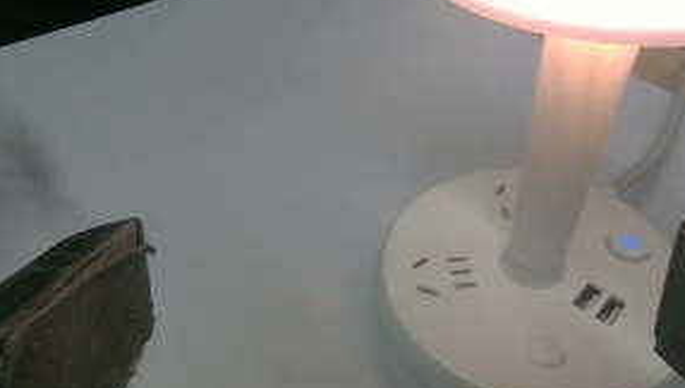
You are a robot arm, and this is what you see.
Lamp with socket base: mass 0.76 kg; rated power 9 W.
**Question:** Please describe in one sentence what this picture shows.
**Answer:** A white lamp with a round base containing power sockets and USB ports stands on a pale surface, with parts of dark gripper fingers visible at the left and right edges.

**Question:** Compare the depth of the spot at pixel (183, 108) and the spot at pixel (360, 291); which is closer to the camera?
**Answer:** the spot at pixel (360, 291)

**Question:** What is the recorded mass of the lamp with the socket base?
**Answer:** 0.76 kg

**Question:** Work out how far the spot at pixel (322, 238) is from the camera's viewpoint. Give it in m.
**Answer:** 0.255 m

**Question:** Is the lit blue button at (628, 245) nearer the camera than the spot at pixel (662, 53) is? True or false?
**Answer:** true

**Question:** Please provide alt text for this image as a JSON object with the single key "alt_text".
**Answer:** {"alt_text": "A white lamp with sockets and USB ports in its round base on a pale surface, seen between dark gripper fingers"}

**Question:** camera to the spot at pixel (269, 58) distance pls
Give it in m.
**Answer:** 0.389 m

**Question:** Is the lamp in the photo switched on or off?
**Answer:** The lamp is switched on.

